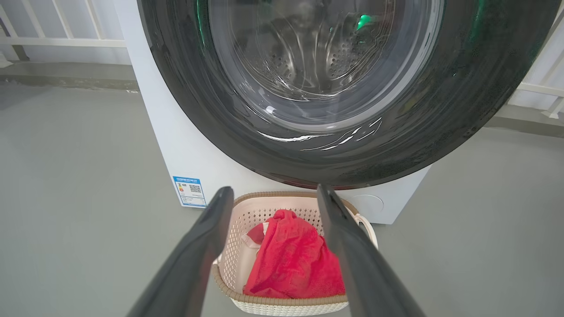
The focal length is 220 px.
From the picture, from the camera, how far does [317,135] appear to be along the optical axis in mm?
369

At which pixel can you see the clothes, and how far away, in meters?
(295,259), 0.381 meters

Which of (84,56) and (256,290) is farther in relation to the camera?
(84,56)

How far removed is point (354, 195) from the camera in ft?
1.618

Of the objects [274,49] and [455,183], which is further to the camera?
[455,183]

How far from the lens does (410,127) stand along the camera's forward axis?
34.0cm

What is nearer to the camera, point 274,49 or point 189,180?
point 274,49

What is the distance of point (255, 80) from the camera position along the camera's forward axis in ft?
1.171

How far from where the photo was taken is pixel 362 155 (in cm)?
37.6

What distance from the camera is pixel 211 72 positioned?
331 mm

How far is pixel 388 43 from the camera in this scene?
30.5cm

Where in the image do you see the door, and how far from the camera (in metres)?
(440,109), 0.313 metres

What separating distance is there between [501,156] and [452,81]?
906 mm

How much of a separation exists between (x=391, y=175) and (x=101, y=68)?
136.3cm

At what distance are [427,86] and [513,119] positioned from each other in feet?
3.940

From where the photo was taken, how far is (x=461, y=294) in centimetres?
43.2

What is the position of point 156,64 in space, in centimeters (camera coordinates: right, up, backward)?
(-17.9, 12.9, -30.5)

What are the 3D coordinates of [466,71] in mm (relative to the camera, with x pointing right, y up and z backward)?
(250, 110, -278)

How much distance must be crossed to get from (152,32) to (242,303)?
0.388 m
